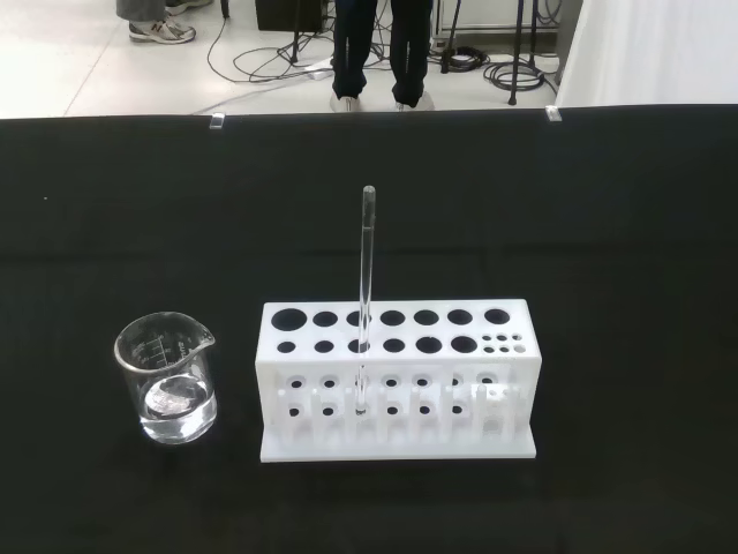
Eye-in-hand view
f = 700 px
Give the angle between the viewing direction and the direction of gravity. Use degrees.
50
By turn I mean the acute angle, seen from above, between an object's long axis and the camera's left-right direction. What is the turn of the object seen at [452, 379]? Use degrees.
1
